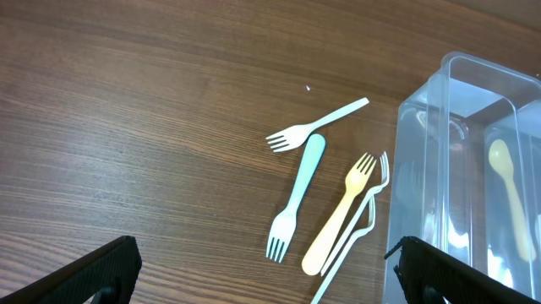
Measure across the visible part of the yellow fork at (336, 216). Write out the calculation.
True span ≈ 16.5 cm
Edge pixels: (306, 273), (369, 155)
Span in pixels = √((369 − 306)² + (273 − 155)²) = 134 px
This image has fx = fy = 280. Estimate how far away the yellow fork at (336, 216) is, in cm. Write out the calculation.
Distance = focal length × true span / span in pixels = 280 × 16.5 / 134 = 34.5 cm
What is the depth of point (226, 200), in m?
0.30
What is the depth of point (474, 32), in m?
0.47
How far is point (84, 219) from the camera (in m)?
0.27
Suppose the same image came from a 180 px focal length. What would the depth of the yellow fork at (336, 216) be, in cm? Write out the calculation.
Distance = focal length × true span / span in pixels = 180 × 16.5 / 134 = 22.2 cm
